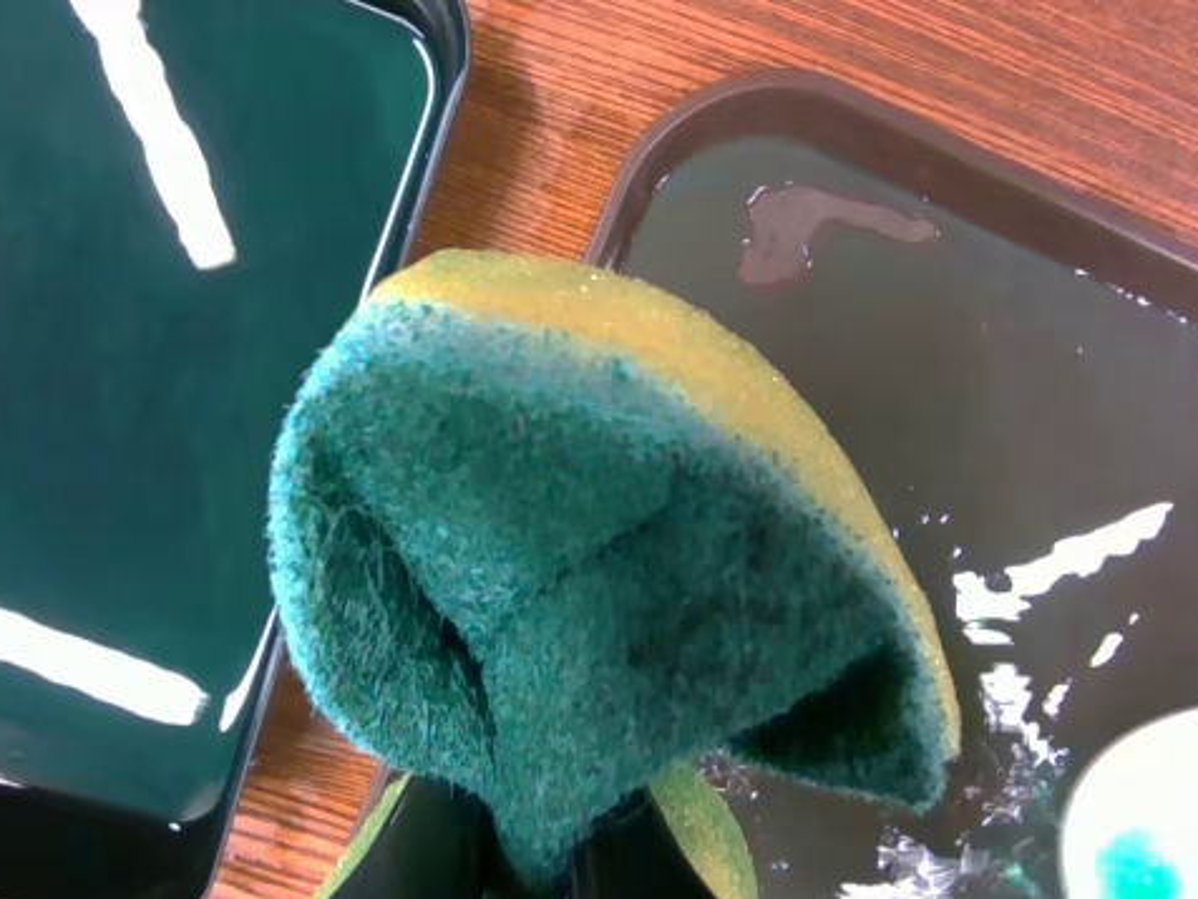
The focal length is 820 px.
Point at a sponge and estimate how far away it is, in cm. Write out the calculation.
Position in the image: (595, 590)
Edge pixels: (532, 260), (644, 784)
Size in the image = √((644 - 532)² + (784 - 260)²) = 536 px
Actual size ≈ 4.8 cm
Depth = focal length × actual size / size in the image = 820 × 4.8 / 536 = 7.3 cm
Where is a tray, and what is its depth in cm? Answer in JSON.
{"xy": [1065, 381], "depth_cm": 24.7}
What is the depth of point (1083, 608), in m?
0.26
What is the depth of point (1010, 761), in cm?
27.3
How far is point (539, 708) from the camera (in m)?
0.07
